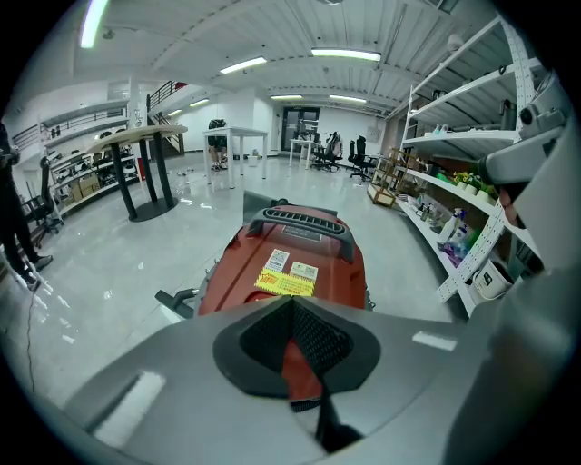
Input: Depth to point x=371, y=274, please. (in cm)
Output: From the lens, point x=371, y=274 is about 71.5 cm away.
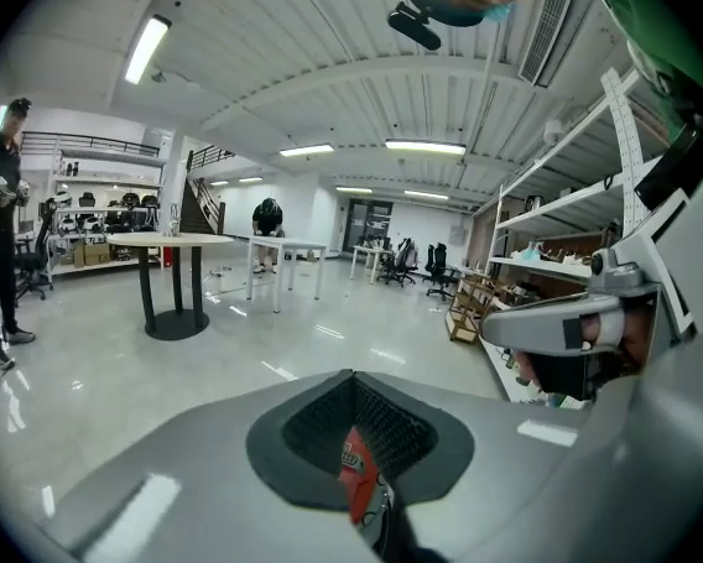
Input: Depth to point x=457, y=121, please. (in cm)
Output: From the lens, point x=457, y=121 is about 197.2 cm away.
